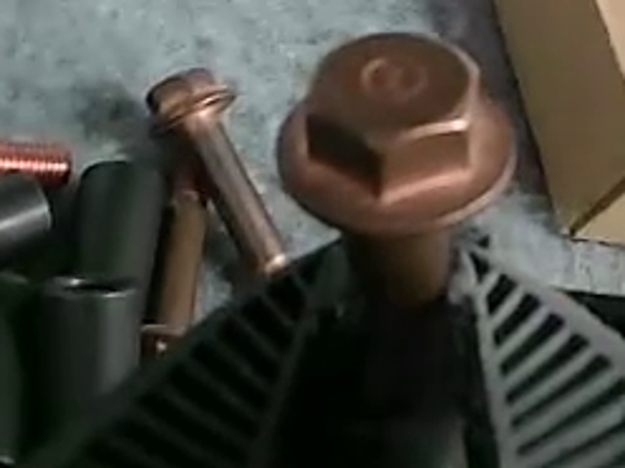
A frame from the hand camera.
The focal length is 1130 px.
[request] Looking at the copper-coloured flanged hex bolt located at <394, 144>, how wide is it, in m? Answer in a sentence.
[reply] The breadth of the copper-coloured flanged hex bolt located at <394, 144> is about 0.018 m.
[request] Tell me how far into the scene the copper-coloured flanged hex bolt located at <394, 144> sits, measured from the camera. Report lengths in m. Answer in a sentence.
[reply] The copper-coloured flanged hex bolt located at <394, 144> appears at a camera distance of 0.093 m.
